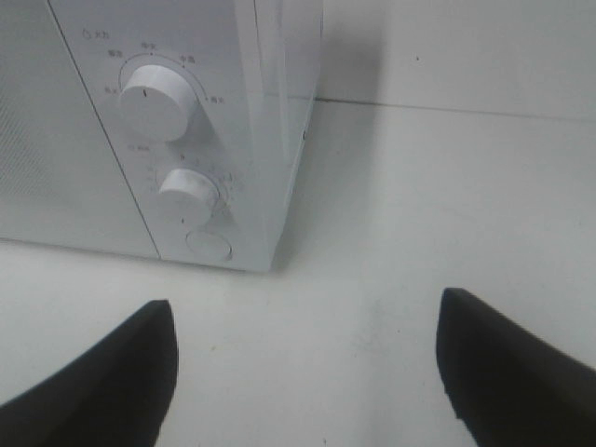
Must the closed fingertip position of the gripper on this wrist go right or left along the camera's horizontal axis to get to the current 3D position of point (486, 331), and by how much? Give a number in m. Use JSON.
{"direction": "right", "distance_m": 0.041}

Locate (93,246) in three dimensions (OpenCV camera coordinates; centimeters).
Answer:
(-16.4, 3.2, 37.5)

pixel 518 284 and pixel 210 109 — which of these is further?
pixel 518 284

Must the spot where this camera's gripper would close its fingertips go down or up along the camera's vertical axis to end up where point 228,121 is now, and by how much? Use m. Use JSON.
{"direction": "up", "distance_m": 0.077}

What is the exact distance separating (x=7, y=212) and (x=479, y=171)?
417 millimetres

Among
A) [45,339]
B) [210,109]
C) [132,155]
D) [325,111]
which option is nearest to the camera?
[210,109]

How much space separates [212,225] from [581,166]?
380mm

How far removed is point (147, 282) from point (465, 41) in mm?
499

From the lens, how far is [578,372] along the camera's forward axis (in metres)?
0.09

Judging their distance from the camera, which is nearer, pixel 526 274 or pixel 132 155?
pixel 132 155

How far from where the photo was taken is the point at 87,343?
8.7 cm

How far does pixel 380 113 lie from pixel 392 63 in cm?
9.5

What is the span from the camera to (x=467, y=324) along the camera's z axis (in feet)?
0.35

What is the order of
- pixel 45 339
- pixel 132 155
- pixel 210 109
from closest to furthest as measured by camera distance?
pixel 210 109 < pixel 132 155 < pixel 45 339

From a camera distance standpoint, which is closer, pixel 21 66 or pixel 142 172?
pixel 21 66

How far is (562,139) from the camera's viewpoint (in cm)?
49.9

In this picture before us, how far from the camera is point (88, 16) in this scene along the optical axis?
0.22m

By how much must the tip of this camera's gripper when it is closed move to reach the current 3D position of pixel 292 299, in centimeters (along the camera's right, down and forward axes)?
(-0.5, 4.3, 25.0)

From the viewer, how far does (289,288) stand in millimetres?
376

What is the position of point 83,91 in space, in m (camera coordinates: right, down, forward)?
(-0.117, -0.062, 0.255)

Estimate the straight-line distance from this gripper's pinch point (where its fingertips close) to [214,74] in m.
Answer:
0.15

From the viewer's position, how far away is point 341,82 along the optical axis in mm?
546

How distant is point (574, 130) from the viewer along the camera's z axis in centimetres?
50.6

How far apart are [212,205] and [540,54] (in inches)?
19.88

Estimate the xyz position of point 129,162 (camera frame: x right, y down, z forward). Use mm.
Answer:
(-105, -27, 291)

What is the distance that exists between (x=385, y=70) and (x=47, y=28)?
0.41 meters

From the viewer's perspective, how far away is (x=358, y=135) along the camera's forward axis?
49.4 cm
